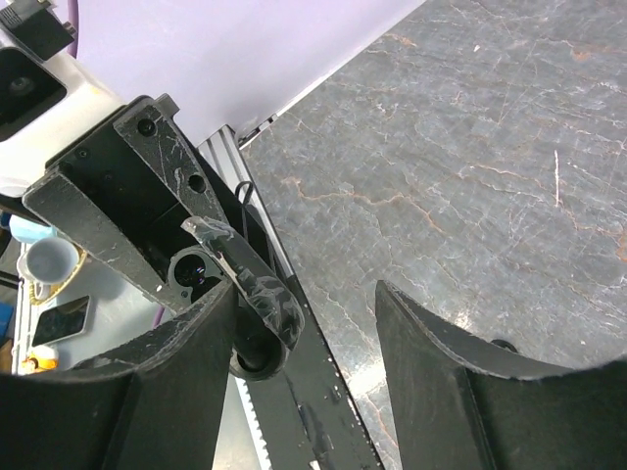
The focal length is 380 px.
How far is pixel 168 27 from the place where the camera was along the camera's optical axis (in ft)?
1.854

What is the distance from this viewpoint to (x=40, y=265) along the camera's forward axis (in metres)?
0.683

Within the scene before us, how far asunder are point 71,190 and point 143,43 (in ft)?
1.652

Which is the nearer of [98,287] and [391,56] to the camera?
[391,56]

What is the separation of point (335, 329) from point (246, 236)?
28.1 centimetres

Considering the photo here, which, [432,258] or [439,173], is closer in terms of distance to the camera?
[432,258]

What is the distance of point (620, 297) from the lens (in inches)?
13.36

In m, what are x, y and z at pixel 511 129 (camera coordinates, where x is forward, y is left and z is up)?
(0.452, -0.238, 0.126)

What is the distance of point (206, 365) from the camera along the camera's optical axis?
102 millimetres

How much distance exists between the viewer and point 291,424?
428mm

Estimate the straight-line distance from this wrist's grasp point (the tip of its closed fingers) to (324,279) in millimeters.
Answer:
341

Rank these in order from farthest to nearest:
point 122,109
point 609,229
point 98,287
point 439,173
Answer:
1. point 98,287
2. point 439,173
3. point 609,229
4. point 122,109

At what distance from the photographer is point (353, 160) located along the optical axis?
54.6cm

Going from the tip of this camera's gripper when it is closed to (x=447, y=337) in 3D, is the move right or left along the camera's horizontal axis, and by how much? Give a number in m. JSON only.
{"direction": "right", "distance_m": 0.034}

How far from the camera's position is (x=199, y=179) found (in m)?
0.182

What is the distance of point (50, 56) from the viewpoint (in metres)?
0.158

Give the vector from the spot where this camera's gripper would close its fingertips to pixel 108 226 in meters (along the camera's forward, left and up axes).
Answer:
(0.024, 0.090, 0.025)

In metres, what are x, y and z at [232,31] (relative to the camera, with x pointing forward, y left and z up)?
(0.604, 0.126, 0.324)

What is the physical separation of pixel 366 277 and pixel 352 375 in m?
0.114

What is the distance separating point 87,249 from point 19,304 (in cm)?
85.6

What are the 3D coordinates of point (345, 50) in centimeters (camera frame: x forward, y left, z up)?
(68.4, -6.0, 33.3)

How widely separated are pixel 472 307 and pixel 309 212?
251 millimetres

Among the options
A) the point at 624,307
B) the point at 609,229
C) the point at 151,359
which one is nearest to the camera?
the point at 151,359

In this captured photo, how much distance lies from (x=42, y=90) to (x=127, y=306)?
0.547m

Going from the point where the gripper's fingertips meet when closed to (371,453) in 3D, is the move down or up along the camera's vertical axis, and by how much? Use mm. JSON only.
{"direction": "down", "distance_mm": 197}

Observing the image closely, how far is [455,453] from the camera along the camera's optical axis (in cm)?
7.2

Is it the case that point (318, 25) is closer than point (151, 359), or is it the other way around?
point (151, 359)
